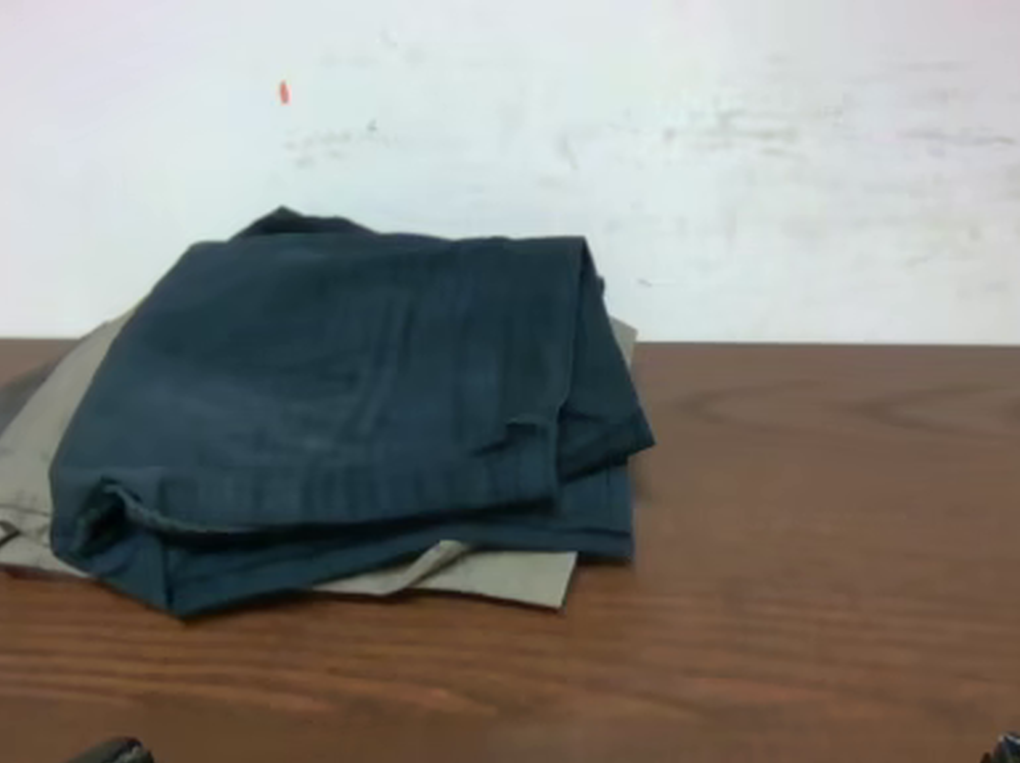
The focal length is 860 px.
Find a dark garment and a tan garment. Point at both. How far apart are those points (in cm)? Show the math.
Dark garment: at (358, 406), depth ≈ 38.7 cm
Tan garment: at (3, 504), depth ≈ 38.8 cm
Gap in the image plane ≈ 16.9 cm
Depth gap = 38.8 - 38.7 = 0.1 cm
Total distance = sqrt(gap in the image plane^2 + depth gap^2) = sqrt(16.9^2 + 0.1^2) = 16.9 cm
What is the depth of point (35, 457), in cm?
39.1
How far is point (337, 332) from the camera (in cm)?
43.9
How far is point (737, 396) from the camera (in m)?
0.540
